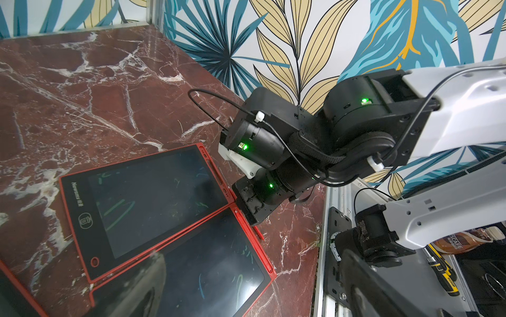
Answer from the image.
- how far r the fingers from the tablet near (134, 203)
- 0.254 metres
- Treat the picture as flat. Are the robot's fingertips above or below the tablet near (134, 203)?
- below
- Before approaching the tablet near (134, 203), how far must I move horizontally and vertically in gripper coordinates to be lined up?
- 0.181 metres to the left, 0.093 metres down
